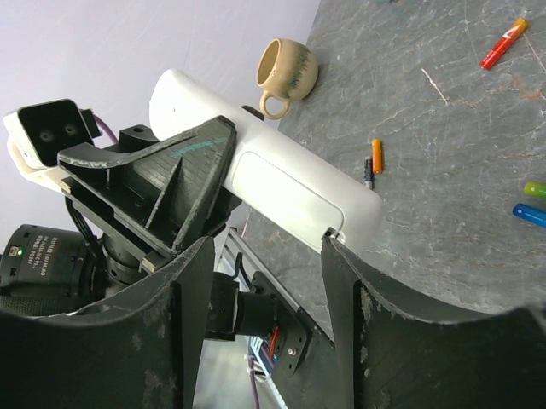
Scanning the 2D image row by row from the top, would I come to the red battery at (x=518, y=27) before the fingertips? Yes.
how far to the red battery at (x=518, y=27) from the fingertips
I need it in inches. Approximately 11.7 in.
